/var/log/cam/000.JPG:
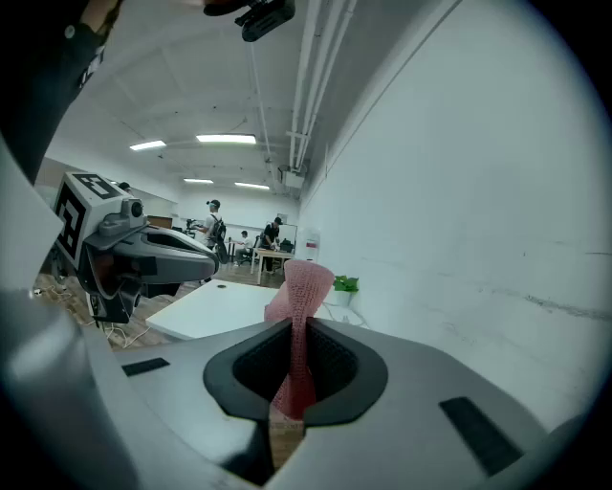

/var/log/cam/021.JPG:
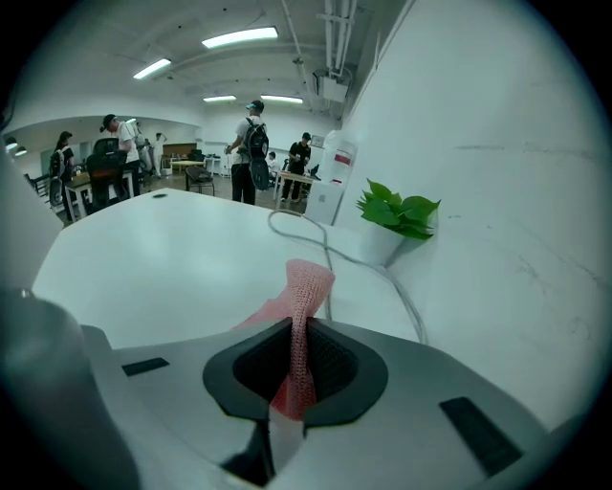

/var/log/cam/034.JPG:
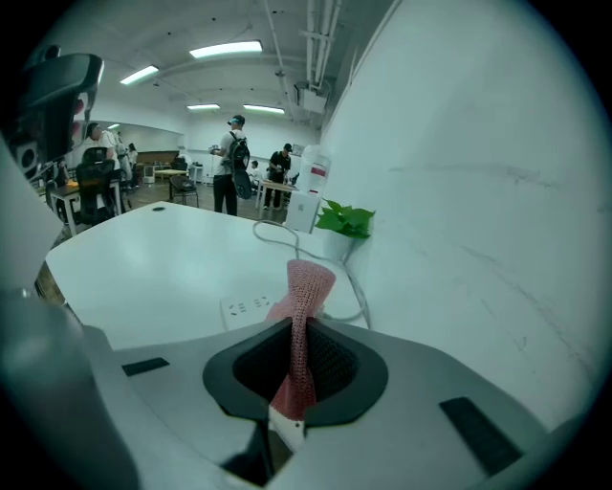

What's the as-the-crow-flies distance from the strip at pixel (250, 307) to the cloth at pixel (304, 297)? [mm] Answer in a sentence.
The segment joining the strip at pixel (250, 307) and the cloth at pixel (304, 297) has a length of 130 millimeters.
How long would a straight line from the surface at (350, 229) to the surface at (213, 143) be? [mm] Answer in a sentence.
The actual distance between the surface at (350, 229) and the surface at (213, 143) is close to 5493 millimeters.
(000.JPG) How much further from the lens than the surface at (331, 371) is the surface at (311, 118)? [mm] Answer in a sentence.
Along the optical axis, the surface at (311, 118) lies beyond the surface at (331, 371) by 1532 millimeters.
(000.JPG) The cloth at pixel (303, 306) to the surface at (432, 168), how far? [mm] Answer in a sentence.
The surface at (432, 168) lies at a distance from the cloth at pixel (303, 306) of about 638 millimeters.
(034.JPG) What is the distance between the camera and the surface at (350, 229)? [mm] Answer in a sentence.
The distance from the camera to the surface at (350, 229) is 395 millimeters.
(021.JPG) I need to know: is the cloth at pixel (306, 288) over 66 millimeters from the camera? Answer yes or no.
Yes
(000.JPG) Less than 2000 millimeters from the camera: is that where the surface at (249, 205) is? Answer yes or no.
No
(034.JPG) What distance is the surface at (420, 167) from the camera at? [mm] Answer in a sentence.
Along the camera's viewing axis, the surface at (420, 167) is 216 millimeters out.
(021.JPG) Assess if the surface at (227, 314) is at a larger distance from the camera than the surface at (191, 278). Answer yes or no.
No
